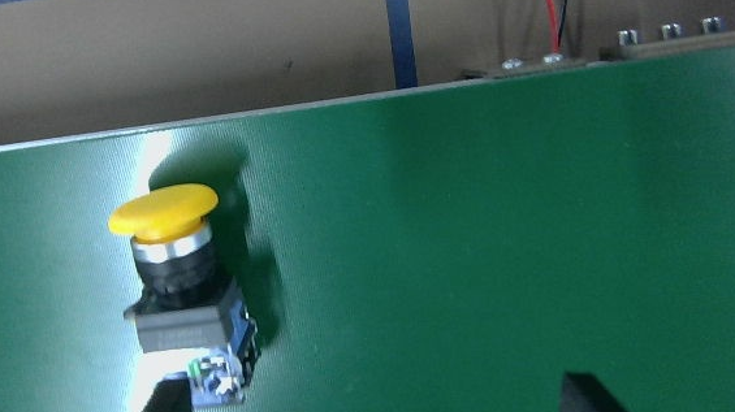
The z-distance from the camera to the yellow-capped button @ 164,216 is 21.1 centimeters.
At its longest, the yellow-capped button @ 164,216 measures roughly 3.9 centimeters.
